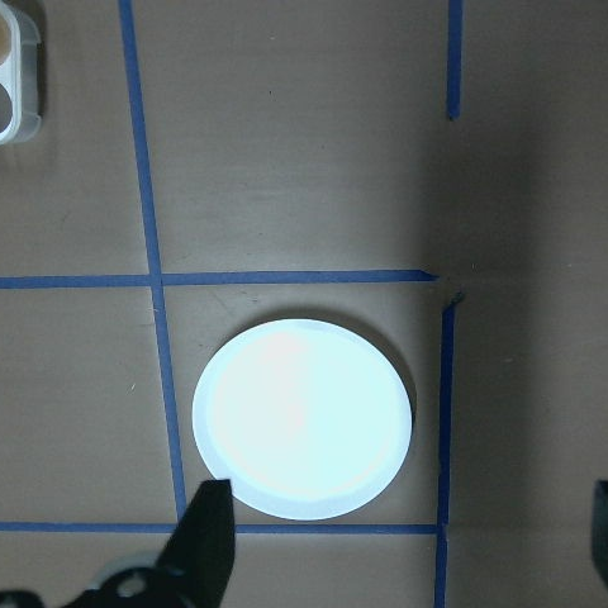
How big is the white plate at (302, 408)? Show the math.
Physical size ~ 18.2 cm
Edge pixels: (193, 419), (411, 419)
Size in the image = 411 - 193 = 218 px
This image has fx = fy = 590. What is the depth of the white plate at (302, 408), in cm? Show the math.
Depth = focal length * physical size / size in the image = 590 * 18.2 / 218 = 49.3 cm
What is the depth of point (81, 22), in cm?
42.6
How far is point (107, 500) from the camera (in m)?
0.54
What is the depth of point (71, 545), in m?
0.55
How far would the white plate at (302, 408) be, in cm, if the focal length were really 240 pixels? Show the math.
Depth = focal length * physical size / size in the image = 240 * 18.2 / 218 = 20.0 cm
